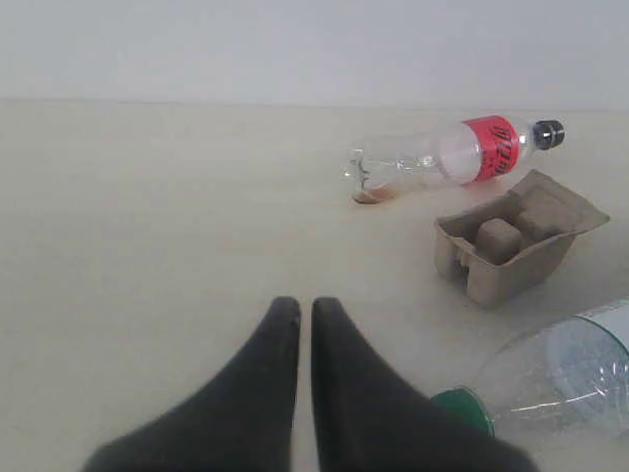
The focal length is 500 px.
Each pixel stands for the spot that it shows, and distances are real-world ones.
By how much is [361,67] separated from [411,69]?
66mm

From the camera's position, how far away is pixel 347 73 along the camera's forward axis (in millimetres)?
653

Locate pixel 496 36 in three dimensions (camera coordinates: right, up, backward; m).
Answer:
(0.227, 0.250, -0.627)

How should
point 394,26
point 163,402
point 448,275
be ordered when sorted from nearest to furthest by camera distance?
point 163,402
point 448,275
point 394,26

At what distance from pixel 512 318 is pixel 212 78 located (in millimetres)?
476

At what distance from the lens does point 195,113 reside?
2.162 ft

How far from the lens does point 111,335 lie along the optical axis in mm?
359

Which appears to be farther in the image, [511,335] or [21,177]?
[21,177]

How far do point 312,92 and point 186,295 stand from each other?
1.242 feet

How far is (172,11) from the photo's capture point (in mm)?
600

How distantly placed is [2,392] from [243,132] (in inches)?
15.20

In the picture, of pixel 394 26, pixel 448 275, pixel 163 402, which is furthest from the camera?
pixel 394 26

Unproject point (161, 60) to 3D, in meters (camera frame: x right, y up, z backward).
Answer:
(-0.195, 0.224, -0.639)

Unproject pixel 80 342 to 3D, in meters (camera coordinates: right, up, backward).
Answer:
(-0.162, -0.073, -0.354)

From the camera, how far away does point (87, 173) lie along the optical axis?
53.2 cm

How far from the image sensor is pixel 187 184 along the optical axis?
518 millimetres

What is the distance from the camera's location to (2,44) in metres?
0.62

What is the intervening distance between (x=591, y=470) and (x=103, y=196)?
451 millimetres

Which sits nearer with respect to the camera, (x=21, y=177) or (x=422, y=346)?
(x=422, y=346)

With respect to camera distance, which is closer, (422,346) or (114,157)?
(422,346)

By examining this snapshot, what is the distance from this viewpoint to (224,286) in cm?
40.1

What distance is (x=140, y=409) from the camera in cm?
31.4

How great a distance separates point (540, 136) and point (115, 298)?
0.43 m
